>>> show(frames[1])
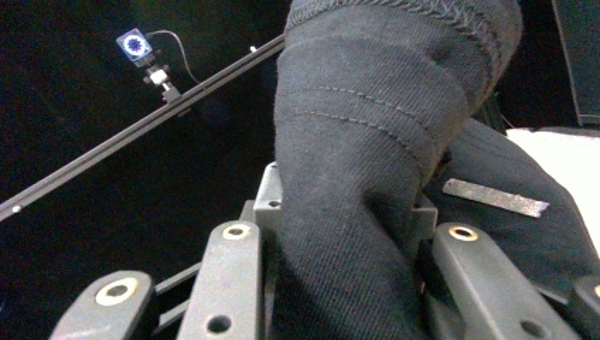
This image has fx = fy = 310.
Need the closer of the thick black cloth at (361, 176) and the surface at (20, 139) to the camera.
the thick black cloth at (361, 176)
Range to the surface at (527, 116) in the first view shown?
132.2 cm
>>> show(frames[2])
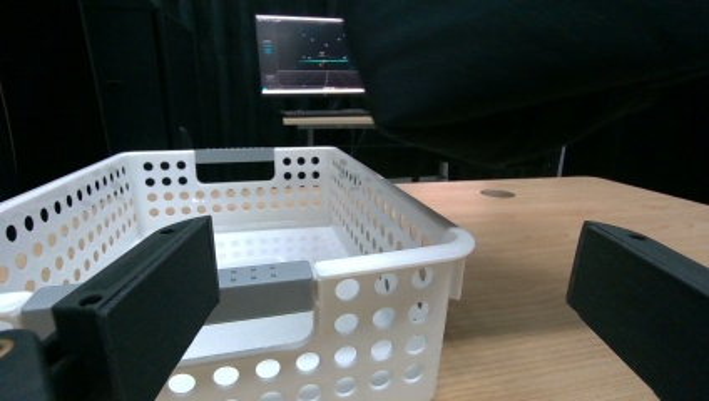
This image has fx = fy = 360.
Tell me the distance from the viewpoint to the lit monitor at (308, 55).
175.2 cm
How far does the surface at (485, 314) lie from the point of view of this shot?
23.4 cm
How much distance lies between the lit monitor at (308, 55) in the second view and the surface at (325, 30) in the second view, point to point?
14.2 cm
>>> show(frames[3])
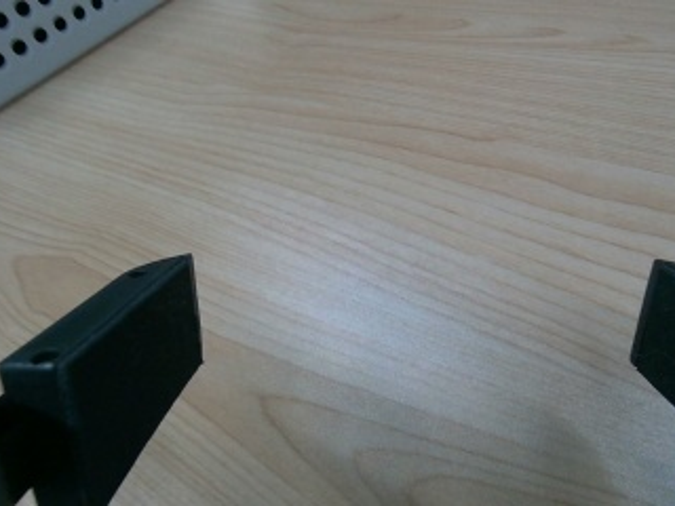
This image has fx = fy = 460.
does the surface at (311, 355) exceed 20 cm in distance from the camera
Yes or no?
no
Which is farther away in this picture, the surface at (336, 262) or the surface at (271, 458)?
the surface at (336, 262)
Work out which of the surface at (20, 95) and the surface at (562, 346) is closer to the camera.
the surface at (562, 346)
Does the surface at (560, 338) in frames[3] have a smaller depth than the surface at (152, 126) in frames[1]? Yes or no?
yes
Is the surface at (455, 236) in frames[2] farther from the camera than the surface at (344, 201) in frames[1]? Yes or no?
yes
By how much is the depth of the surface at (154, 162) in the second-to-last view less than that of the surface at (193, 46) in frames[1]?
61.0 cm
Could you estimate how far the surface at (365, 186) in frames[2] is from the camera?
27.2 cm
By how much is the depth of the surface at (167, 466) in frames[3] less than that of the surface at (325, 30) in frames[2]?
161.0 cm
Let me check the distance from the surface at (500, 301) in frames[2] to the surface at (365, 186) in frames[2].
12.5 cm
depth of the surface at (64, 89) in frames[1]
89.1 cm
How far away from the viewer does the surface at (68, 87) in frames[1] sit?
89.2 cm
